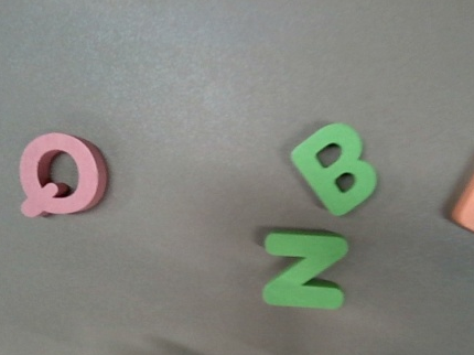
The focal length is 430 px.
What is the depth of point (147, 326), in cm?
18.3
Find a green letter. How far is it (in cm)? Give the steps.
Location: (295, 287)
Opposite edges: (302, 307), (307, 232)
Span in the image = sqrt((307 - 302)^2 + (307 - 232)^2) = 75 px
Real span: about 3.0 cm
Distance from the camera = focal length * real span / span in the image = 430 * 3.0 / 75 = 17.2 cm
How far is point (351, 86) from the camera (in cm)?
16.0
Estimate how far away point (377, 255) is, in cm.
17.0
